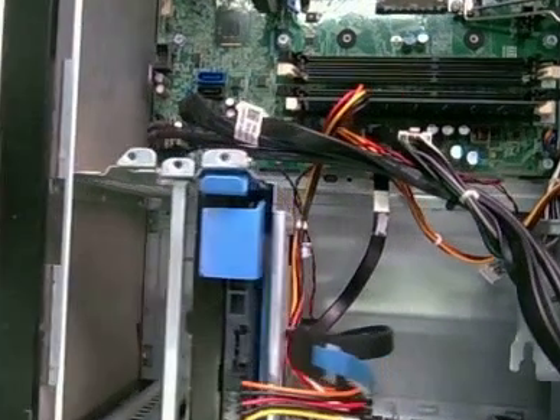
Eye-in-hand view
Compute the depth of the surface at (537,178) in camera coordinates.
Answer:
0.344 m
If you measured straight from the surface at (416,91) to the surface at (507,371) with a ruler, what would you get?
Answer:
0.179 m
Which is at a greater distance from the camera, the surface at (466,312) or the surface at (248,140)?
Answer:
the surface at (466,312)
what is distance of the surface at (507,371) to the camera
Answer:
0.352 m
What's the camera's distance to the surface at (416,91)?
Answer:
0.342 m
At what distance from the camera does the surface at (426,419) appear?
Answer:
0.347 m
